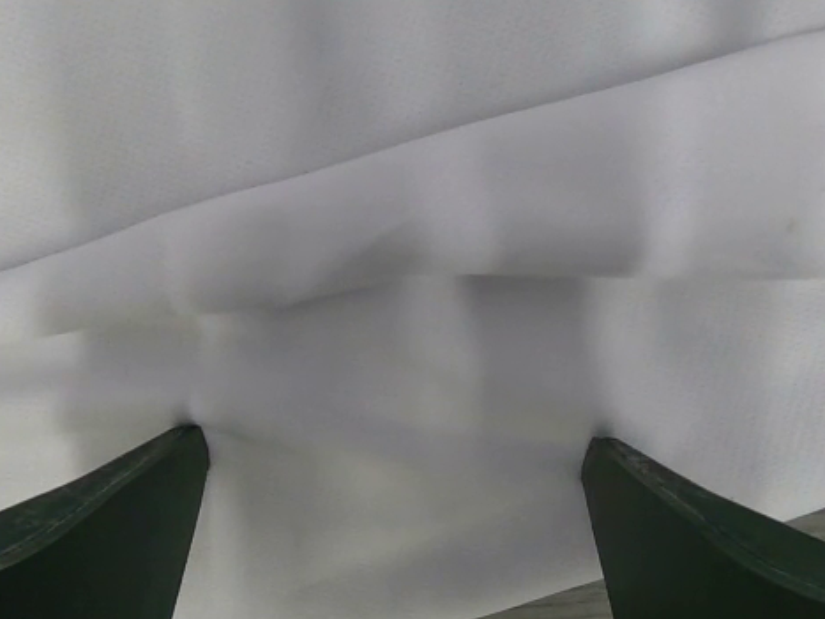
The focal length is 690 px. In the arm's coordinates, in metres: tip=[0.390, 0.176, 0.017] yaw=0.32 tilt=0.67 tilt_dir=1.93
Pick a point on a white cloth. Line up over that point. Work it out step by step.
White cloth: pixel (407, 218)
Spot straight below the gripper: (391, 453)
Gap right in the image: about 0.003 m
Gap up in the image: about 0.050 m
Image right, in the arm's axes = (cos(yaw), sin(yaw)) = (cos(0.32), sin(0.32)) = (0.949, 0.315)
Image up, in the arm's axes = (-sin(yaw), cos(yaw)) = (-0.315, 0.949)
Move = gap right * image right + gap up * image up = 0.003 * (0.949, 0.315) + 0.050 * (-0.315, 0.949) = (-0.013, 0.048) m
New position = tip + move = (0.390, 0.176) + (-0.013, 0.048) = (0.377, 0.224) m
Distance to move = sqrt((-0.013)^2 + 0.048^2) = 0.050 m
Lined up before moving (within 0.02 m)? 0.050 >= 0.02, so no
